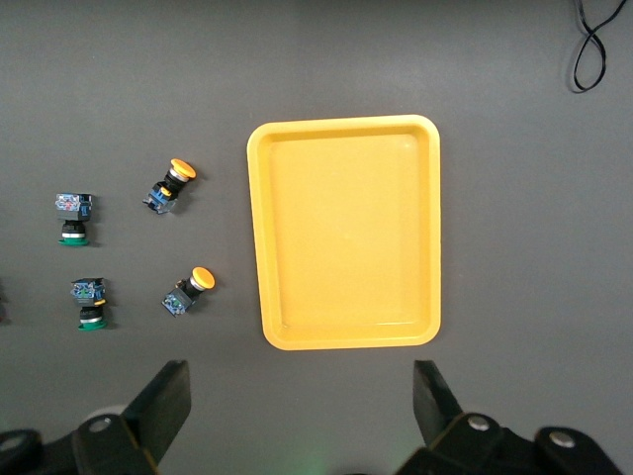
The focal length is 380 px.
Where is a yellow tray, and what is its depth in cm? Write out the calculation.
Pixel: (346, 188)
Edges: (341, 118), (353, 347)
Size in pixels = √((353 − 341)² + (347 − 118)²) = 229 px
True size ≈ 32.9 cm
Distance = focal length × true size ÷ size in pixels = 380 × 32.9 ÷ 229 = 54.6 cm
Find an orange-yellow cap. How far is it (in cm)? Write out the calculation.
Pixel: (183, 168)
Edges: (171, 160), (194, 176)
Size in pixels = √((194 − 171)² + (176 − 160)²) = 28 px
True size ≈ 3.7 cm
Distance = focal length × true size ÷ size in pixels = 380 × 3.7 ÷ 28 = 50.2 cm
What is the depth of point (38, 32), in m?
0.540
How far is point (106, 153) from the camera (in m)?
0.567
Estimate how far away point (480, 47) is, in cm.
52.1
